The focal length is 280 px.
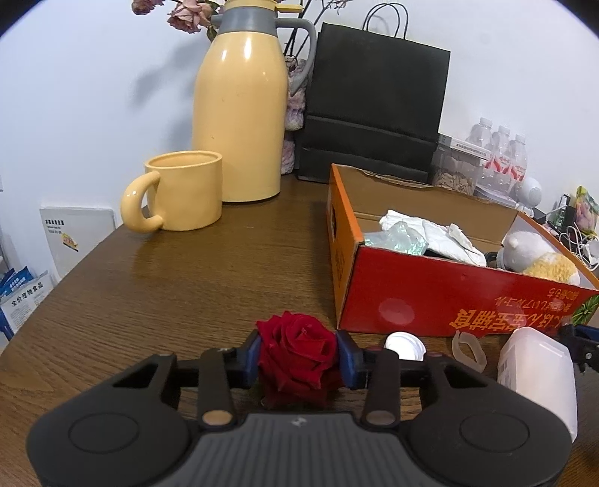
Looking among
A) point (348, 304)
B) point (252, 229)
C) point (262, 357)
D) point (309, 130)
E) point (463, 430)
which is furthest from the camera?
point (309, 130)

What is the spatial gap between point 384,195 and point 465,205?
135 millimetres

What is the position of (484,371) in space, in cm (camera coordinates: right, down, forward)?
(14.2, 7.8, 17.0)

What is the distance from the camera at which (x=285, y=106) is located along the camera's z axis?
35.6 centimetres

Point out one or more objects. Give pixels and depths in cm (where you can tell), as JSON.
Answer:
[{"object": "red cardboard box", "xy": [449, 300], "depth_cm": 17.3}, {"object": "clear ring", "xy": [468, 350]}, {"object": "yellow thermos", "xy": [240, 112], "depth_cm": 31.2}, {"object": "black paper bag", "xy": [374, 101], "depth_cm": 43.2}, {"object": "small white cap", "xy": [403, 345]}]

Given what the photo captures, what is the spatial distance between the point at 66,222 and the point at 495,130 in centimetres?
134.9

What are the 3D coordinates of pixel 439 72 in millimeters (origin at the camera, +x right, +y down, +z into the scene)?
(260, -372, 374)

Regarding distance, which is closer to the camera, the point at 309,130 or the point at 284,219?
the point at 284,219

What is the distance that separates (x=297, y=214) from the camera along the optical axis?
1.210 feet

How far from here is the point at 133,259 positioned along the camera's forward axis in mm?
244

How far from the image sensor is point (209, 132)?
1.061 feet

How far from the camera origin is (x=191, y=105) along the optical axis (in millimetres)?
537

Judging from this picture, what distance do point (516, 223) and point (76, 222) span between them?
1.180 metres

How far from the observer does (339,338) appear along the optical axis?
0.132m

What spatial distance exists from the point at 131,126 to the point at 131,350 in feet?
2.215

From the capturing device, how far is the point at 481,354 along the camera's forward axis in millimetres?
182

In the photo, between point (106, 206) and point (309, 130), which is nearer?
point (309, 130)

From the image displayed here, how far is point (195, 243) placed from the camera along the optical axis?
279 millimetres
